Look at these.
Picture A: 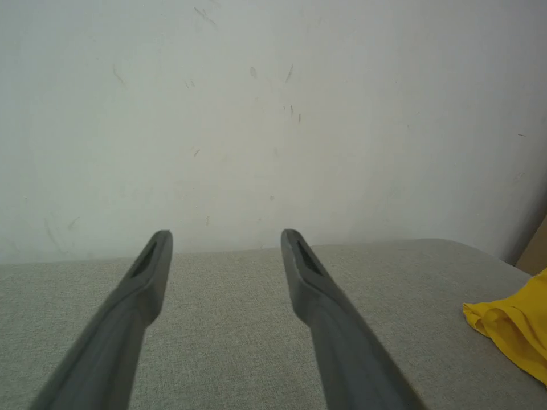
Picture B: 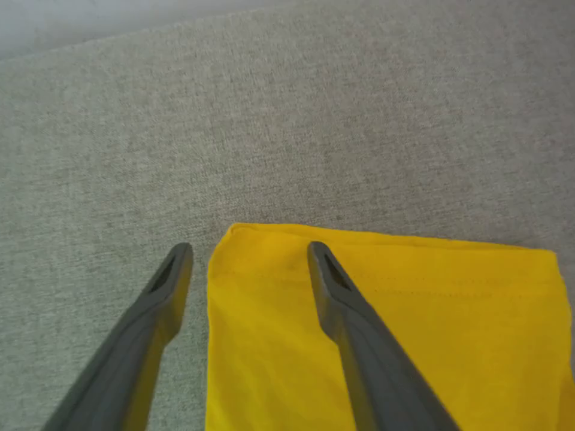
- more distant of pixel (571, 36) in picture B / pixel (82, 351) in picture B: pixel (571, 36) in picture B
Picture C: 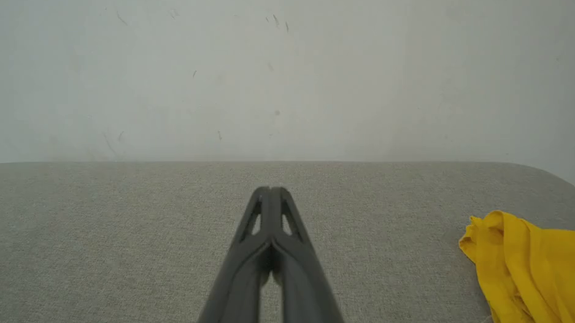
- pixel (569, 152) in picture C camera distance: 57.2 centimetres
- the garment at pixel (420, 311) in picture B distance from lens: 12.1 centimetres
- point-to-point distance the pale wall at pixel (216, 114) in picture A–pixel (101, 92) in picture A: 17.2 centimetres
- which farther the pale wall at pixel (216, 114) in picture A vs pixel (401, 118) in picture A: pixel (401, 118) in picture A
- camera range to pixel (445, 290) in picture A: 37.0 centimetres
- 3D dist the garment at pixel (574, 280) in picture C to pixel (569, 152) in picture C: 48.6 centimetres
